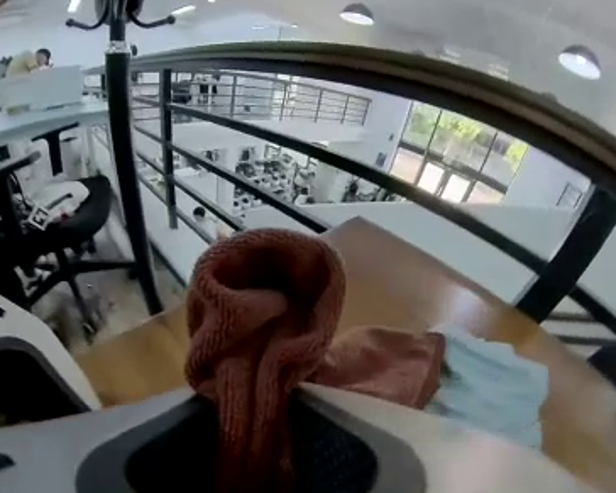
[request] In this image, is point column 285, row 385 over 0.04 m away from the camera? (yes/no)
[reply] Yes.
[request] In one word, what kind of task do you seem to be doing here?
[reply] Laundry
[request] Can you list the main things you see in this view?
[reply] I can see reddish-brown knitted fabric, a pale blue cloth, a wooden surface, a dark metal railing, an office chair, a coat stand and ceiling lamps.
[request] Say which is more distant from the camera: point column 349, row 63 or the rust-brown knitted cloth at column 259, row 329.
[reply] Point column 349, row 63.
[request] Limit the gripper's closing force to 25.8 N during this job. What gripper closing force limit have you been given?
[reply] My gripper's closing force is limited to 25.8 N.
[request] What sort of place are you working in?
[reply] An upper level of an open indoor workspace
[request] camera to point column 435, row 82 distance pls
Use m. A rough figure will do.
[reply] About 0.38 m.
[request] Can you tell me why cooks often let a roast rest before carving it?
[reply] Resting lets the juices settle back through the meat, so less runs out when it is carved.
